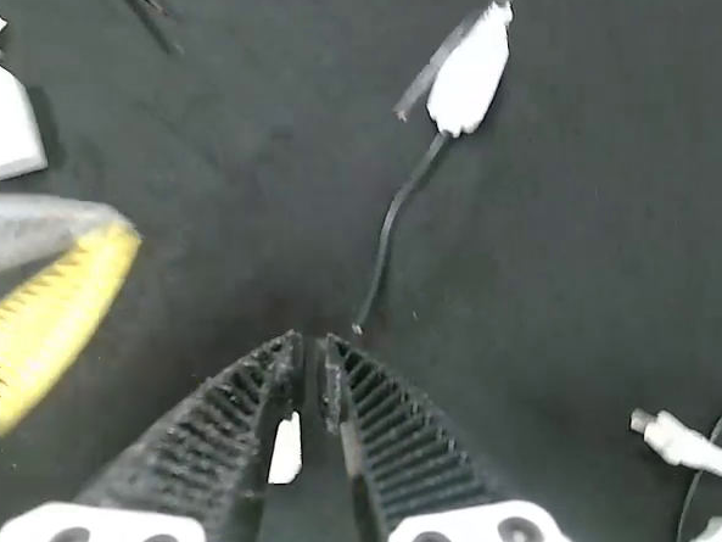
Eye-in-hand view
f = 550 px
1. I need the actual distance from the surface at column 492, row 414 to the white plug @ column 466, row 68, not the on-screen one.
I'd say 7.1 inches.
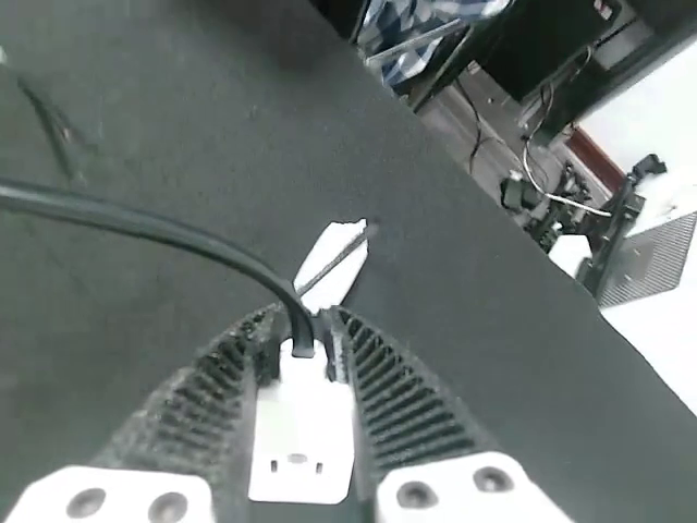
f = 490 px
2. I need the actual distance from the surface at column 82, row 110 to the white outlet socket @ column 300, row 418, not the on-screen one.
I'd say 10.9 inches.
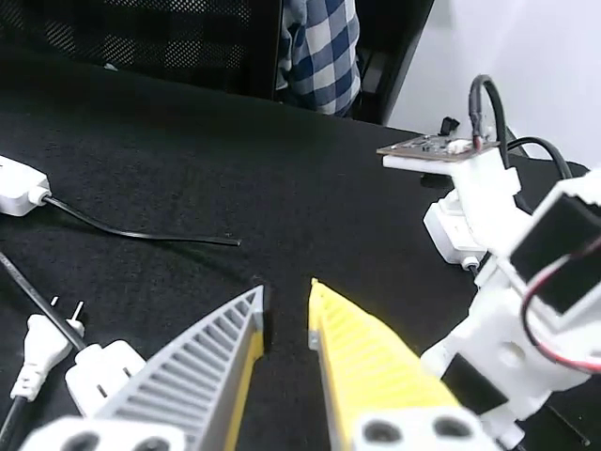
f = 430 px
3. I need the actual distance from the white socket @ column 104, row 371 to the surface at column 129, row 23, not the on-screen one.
I'd say 14.8 inches.
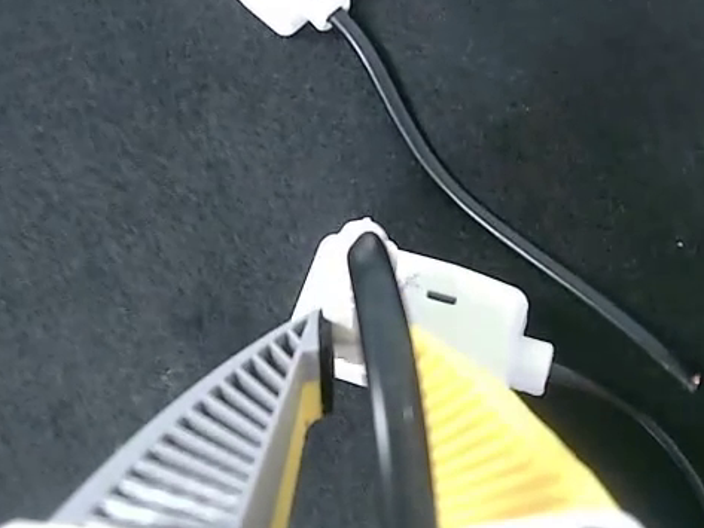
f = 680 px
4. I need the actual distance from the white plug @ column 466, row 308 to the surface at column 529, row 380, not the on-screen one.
I'd say 0.8 inches.
